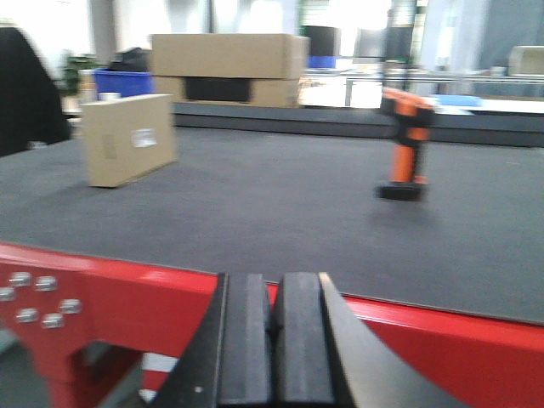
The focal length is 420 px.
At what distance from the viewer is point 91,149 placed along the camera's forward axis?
720 mm

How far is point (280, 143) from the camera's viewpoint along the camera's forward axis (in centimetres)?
116.8

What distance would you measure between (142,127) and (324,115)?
2.315 feet

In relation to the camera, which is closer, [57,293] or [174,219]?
[57,293]

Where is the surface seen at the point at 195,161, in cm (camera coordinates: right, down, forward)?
(-17.3, -6.9, 95.2)

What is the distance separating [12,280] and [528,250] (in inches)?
24.55

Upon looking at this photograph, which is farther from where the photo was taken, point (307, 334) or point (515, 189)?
point (515, 189)

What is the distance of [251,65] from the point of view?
1706mm

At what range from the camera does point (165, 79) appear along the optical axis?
5.076ft

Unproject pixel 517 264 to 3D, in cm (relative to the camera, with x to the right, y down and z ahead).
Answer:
(28.6, 8.4, 49.3)

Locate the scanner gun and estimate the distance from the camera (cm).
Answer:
[406, 144], 68.3 cm

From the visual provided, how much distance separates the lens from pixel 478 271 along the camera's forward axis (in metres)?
0.478

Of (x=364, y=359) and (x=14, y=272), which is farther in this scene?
(x=14, y=272)

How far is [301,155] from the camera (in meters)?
1.018

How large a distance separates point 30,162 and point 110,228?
0.471m

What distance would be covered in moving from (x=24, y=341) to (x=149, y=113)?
46.7 centimetres

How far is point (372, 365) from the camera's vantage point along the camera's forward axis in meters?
0.077

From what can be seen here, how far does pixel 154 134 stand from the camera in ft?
2.829
